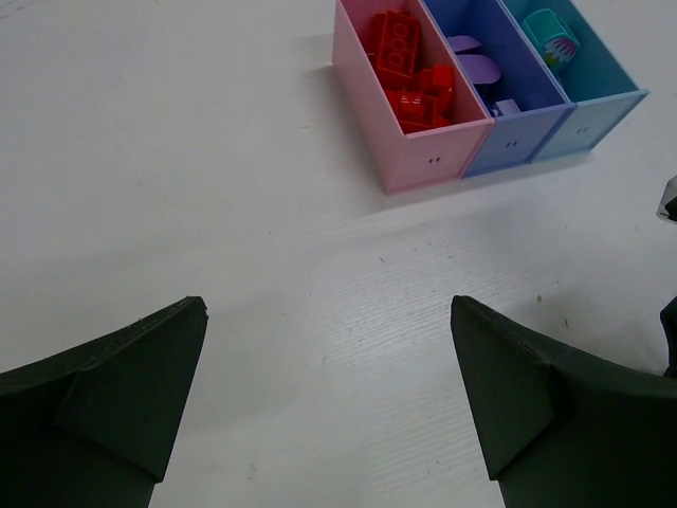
Along the gripper's forward direction, how far do the fingertips have left to the purple-blue bin at <520, 134>?
Answer:
21.2 centimeters
Along the gripper's forward direction, how far do the fingertips have left to the pink container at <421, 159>?
Answer:
18.6 centimeters
How far laterally do the gripper fingers have to travel to be aligned with the pink container?
Answer:
Right 7.0 centimeters
Based on this wrist cam shot, is the purple-blue bin at <520, 134> left of where the TCP is now?
Answer:
No
